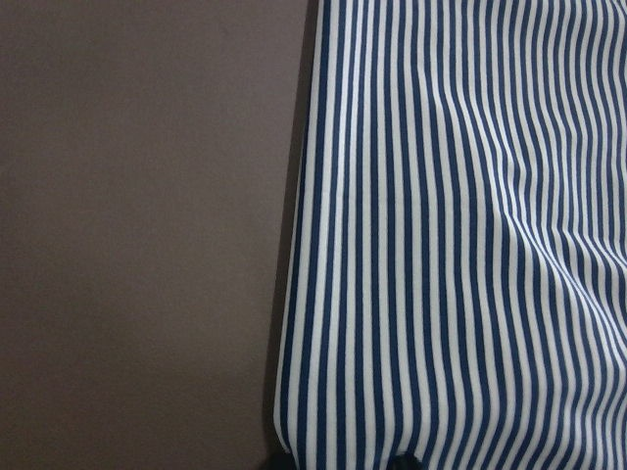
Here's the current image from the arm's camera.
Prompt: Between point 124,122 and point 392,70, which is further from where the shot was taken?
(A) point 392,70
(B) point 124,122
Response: A

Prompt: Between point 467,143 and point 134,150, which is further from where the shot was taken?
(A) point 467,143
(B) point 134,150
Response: A

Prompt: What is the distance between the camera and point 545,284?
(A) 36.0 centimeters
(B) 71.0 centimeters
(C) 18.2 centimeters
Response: C

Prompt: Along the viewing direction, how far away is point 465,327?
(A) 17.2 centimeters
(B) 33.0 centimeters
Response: A

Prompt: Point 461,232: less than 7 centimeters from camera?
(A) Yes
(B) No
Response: B

